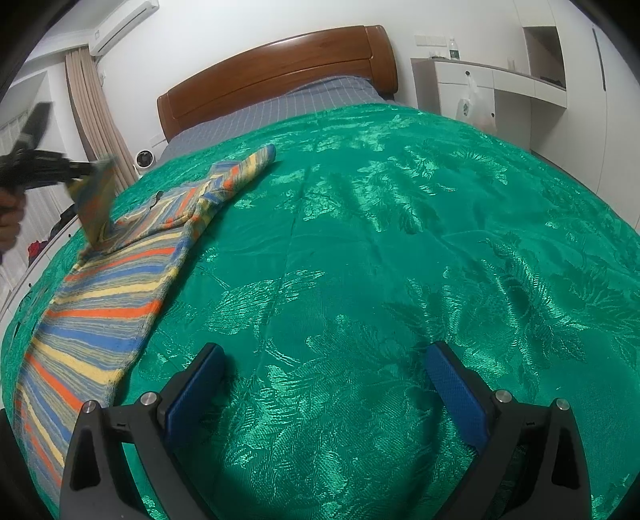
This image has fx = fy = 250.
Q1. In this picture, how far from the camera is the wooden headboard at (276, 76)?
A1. ~124 cm

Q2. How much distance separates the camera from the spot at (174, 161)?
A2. ~96 cm

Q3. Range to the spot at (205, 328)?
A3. ~13 cm

